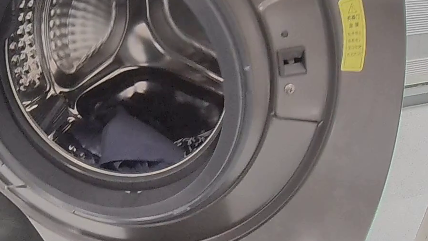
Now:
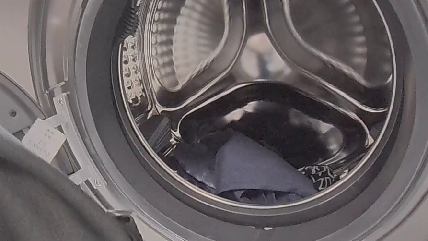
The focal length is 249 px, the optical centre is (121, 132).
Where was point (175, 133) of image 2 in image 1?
[72, 111]
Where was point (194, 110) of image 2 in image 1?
[88, 90]
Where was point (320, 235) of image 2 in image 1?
[170, 196]
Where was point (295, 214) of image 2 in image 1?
[157, 180]
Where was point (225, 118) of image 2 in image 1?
[119, 96]
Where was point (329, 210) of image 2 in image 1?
[183, 176]
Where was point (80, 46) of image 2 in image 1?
out of view
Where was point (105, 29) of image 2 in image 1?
out of view
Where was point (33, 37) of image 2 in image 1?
out of view
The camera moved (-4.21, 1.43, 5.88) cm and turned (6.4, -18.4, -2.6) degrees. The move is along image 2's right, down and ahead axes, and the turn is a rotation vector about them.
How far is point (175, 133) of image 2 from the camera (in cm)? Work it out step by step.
In image 1: (72, 111)
Lens distortion: small
With the camera's turn undone = (72, 111) rotated by (-6.4, 18.4, 2.6) degrees = (153, 139)
Parallax in x = 153 - 175 = -22 px
Pixels from centre = 153 - 121 = 32 px
Depth = (focal length · move right - pixels from centre · move ahead) / parallax = (249 · (-4.21) - 32 · 5.88) / (-22) = (-1048.29 - 188.16) / (-22) = -1236.45 / (-22) = 56.2 cm
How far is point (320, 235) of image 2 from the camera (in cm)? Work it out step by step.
In image 1: (170, 196)
Lens distortion: too large to triangulate
Depth by eye ≈ 17.3 cm
